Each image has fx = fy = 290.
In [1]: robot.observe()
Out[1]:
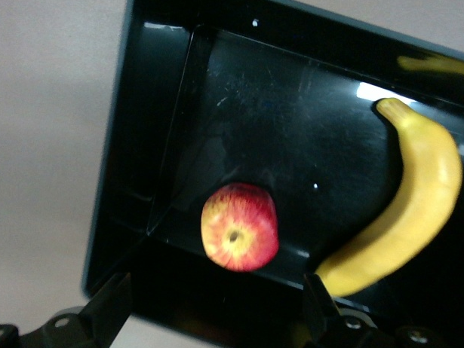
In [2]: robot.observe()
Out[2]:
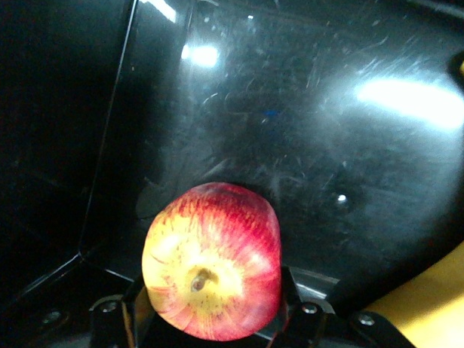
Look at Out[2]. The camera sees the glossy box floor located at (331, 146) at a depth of 16.2 centimetres.
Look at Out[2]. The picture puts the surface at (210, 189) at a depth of 14.0 centimetres.
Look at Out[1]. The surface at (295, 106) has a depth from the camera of 26.0 centimetres.
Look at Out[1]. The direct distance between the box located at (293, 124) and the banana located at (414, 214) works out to 12.5 centimetres.
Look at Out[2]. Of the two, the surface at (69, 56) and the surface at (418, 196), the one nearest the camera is the surface at (69, 56).
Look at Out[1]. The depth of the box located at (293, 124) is 26.4 centimetres.
